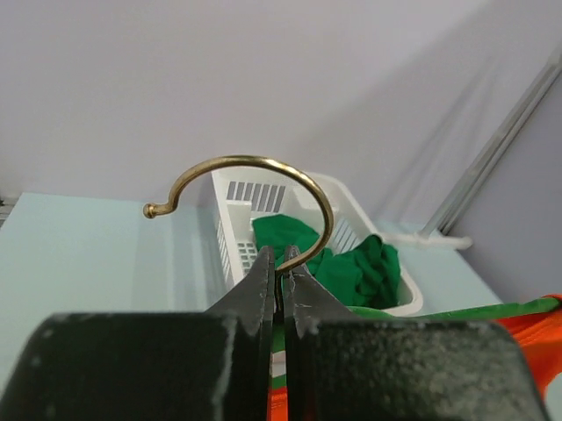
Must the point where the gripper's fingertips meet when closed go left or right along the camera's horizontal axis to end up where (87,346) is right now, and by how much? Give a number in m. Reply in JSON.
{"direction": "left", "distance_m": 0.017}

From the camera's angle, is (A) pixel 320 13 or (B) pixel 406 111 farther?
(B) pixel 406 111

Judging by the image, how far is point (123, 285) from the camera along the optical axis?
0.59 metres

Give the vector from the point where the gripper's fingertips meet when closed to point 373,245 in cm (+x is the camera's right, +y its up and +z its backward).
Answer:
(16.5, -4.0, -47.4)

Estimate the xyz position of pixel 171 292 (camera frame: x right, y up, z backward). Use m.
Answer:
(-0.200, -0.141, -0.609)

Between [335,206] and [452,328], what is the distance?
0.77m

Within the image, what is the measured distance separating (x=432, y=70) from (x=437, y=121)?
0.14 metres

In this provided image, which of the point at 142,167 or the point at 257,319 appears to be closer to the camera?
the point at 257,319

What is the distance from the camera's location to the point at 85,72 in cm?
59.6

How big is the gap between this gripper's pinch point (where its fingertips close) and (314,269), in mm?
447

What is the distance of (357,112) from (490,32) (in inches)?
12.86

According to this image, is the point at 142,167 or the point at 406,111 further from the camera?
the point at 406,111

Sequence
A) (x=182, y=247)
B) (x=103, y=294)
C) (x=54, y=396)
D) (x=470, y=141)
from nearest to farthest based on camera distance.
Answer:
1. (x=54, y=396)
2. (x=103, y=294)
3. (x=182, y=247)
4. (x=470, y=141)

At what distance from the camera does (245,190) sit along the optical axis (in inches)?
31.01

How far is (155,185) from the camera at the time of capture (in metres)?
0.77

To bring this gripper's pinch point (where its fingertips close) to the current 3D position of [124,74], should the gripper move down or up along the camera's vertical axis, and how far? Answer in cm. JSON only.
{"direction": "up", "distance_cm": 26.8}

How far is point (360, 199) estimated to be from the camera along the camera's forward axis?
0.95 metres

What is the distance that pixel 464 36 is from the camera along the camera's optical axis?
2.388 feet

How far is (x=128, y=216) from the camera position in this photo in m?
0.73

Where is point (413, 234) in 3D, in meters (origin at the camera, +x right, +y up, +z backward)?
(0.364, -0.061, -0.966)

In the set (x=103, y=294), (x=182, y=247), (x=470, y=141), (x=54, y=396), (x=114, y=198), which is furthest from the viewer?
(x=470, y=141)

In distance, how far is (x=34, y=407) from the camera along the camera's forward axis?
0.03 meters

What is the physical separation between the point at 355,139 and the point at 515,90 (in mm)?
431

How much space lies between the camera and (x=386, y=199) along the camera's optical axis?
97.5 centimetres

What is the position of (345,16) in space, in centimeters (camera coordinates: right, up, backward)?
(11.6, 37.3, -64.3)

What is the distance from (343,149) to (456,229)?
51.5 centimetres

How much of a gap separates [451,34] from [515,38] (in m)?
0.17
